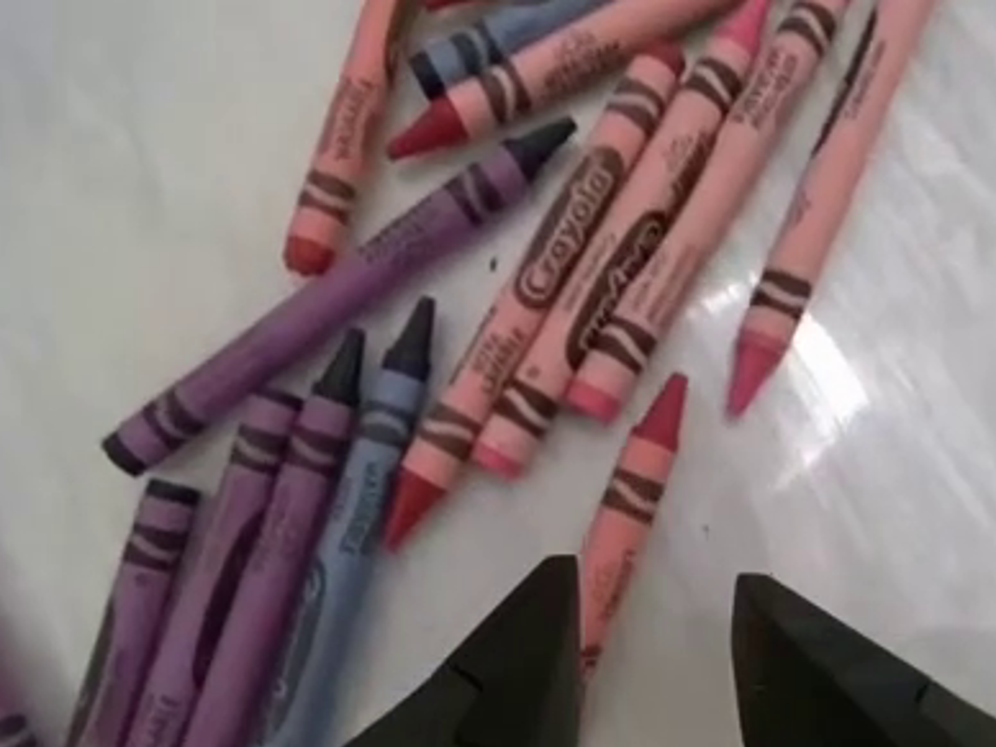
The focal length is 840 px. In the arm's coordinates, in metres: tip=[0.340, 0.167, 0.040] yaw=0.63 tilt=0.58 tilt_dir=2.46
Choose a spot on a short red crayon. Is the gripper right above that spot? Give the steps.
Short red crayon: at (630, 501)
Where the gripper would land: (683, 610)
Error right in the picture ≈ -0.007 m
Error up in the picture ≈ 0.016 m
Picture right, in the arm's axes = (cos(yaw), sin(yaw)) = (cos(0.63), sin(0.63)) = (0.808, 0.589)
Picture up, in the arm's axes = (-sin(yaw), cos(yaw)) = (-0.589, 0.808)
Move = error right · picture right + error up · picture up = -0.007 · (0.808, 0.589) + 0.016 · (-0.589, 0.808) = (-0.015, 0.009) m
Target = tip + move = (0.340, 0.167) + (-0.015, 0.009) = (0.325, 0.176) m
Length of the move = √((-0.015)² + 0.009²) = 0.017 m
Lined up (within 0.02 m)? 0.017 < 0.02, so yes
